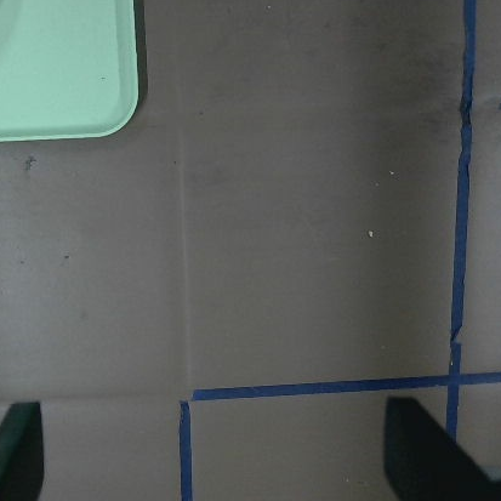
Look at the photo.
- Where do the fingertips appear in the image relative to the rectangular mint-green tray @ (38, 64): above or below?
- below
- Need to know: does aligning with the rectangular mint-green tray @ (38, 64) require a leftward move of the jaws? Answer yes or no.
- yes
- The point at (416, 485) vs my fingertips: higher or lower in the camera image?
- lower
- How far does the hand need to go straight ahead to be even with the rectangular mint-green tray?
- 29.0 cm
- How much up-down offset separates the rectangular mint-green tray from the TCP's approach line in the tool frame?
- up by 14.2 cm
